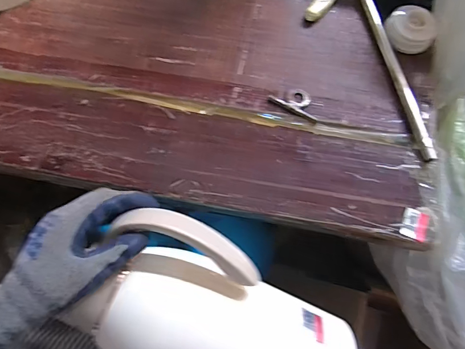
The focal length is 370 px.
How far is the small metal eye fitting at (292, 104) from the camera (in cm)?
50.2
